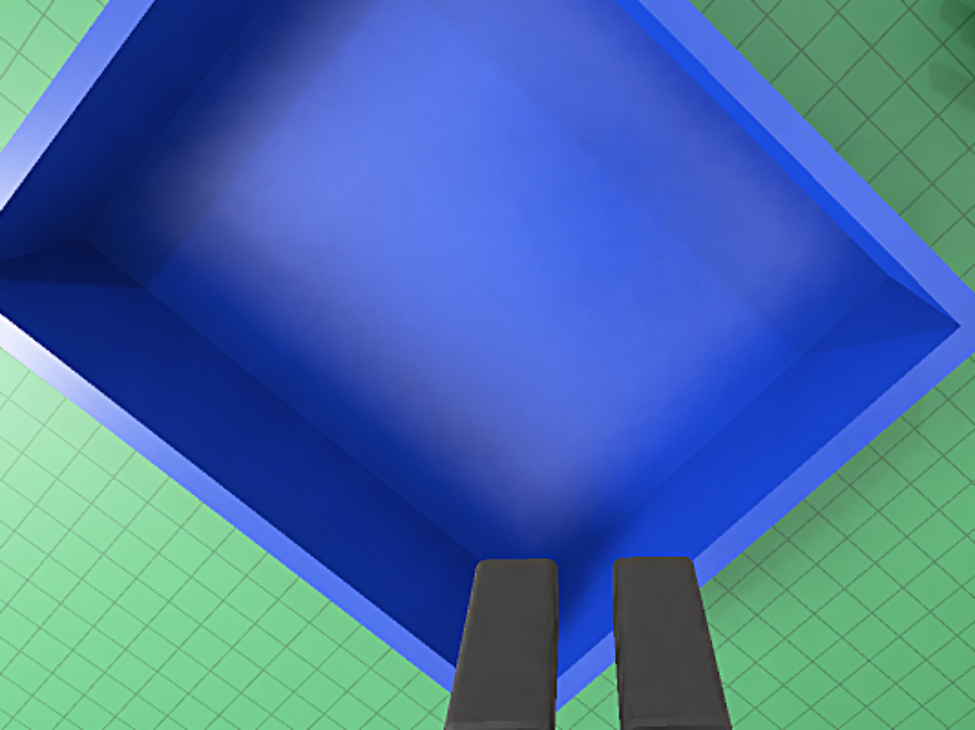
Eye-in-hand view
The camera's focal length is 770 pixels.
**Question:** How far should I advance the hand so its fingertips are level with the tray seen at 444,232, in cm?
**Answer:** 11.7 centimeters.

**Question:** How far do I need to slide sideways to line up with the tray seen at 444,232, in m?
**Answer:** 0.038 meters left.

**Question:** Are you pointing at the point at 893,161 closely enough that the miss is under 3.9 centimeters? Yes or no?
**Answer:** No.

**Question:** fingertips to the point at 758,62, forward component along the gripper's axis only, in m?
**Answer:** 0.118 meters.

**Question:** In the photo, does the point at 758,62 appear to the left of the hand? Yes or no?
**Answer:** No.

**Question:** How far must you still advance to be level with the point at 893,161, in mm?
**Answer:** 116 millimeters.

